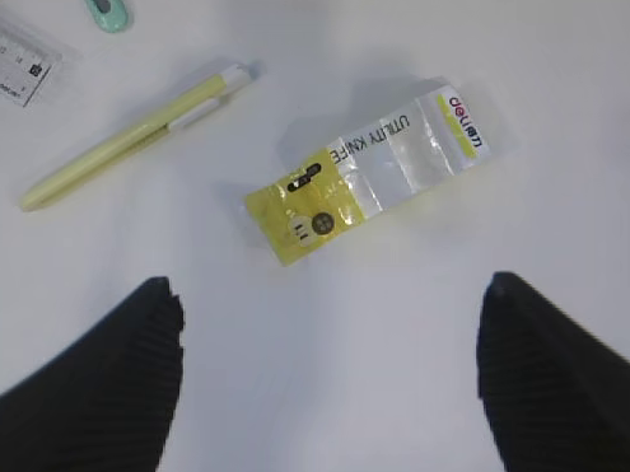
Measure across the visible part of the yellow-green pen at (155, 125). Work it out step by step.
Physical size ≈ 12.8 cm
Edge pixels: (19, 205), (250, 71)
Size in the image = √((250 − 19)² + (205 − 71)²) = 267 px
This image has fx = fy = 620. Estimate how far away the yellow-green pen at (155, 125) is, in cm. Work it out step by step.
Distance = focal length × physical size / size in the image = 620 × 12.8 / 267 = 29.7 cm
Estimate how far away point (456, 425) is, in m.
0.30
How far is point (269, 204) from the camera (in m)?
0.30
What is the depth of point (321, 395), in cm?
30.2
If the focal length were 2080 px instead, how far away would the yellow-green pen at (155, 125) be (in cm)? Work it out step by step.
Distance = focal length × physical size / size in the image = 2080 × 12.8 / 267 = 99.7 cm
